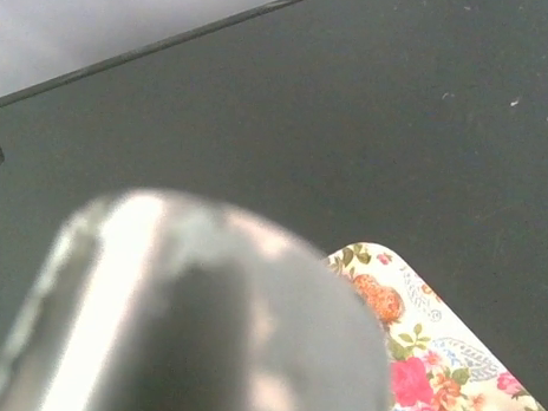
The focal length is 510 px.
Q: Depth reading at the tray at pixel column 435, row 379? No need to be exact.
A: 10 inches.
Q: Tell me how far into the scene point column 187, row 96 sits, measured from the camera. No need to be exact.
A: 16 inches.
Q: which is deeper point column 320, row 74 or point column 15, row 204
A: Point column 320, row 74.
